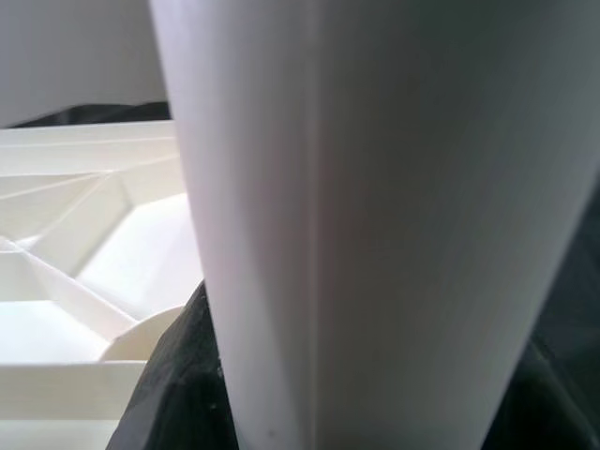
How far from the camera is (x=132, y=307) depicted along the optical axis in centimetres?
20.7

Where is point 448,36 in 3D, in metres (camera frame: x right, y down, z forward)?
(0.014, -0.018, 0.036)

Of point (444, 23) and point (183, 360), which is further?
point (183, 360)

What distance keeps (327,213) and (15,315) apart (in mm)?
215

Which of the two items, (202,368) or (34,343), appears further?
(34,343)

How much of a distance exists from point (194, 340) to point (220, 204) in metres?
0.027

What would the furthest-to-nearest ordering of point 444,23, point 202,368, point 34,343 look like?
1. point 34,343
2. point 202,368
3. point 444,23

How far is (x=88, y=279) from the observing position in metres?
0.235

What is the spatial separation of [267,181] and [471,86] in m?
0.024

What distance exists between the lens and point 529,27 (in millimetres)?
36

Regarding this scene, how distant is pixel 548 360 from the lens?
0.062 meters

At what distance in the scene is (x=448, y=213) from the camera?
4.4 centimetres

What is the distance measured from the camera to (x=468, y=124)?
40 mm

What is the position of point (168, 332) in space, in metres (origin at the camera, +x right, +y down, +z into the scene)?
(-0.024, 0.020, 0.070)

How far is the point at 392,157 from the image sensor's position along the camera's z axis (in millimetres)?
41

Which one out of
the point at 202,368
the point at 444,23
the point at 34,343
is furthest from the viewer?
the point at 34,343

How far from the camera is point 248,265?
5.2cm

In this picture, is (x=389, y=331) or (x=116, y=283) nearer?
(x=389, y=331)

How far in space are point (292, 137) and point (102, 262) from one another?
0.833ft

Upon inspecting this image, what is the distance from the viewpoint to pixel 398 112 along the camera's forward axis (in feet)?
0.128

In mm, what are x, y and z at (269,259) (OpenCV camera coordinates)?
(-4, 5, 50)

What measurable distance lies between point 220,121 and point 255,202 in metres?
0.010
